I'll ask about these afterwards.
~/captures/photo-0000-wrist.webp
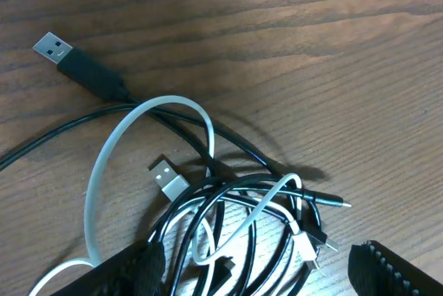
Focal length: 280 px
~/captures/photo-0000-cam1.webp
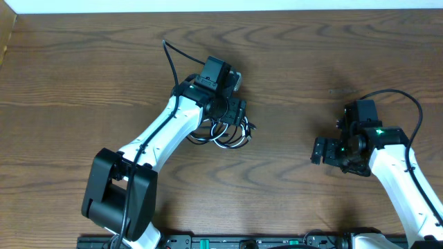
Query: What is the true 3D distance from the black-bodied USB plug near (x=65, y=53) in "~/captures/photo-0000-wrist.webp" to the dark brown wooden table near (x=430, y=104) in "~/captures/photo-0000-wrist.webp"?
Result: about 24cm
